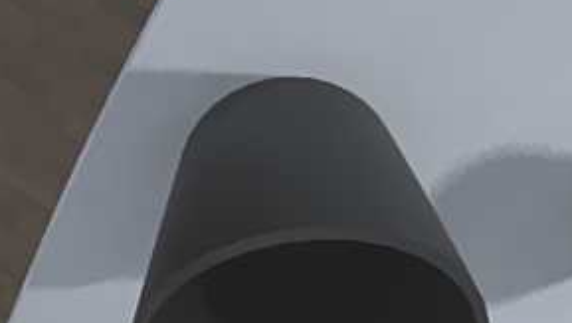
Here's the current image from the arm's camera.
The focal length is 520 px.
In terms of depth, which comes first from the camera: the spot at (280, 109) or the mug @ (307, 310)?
the spot at (280, 109)

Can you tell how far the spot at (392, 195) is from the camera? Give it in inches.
5 inches

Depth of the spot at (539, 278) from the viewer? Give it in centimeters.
25 centimeters

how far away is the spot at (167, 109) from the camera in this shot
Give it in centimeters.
20 centimeters

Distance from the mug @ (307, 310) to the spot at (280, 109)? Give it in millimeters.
87 millimeters

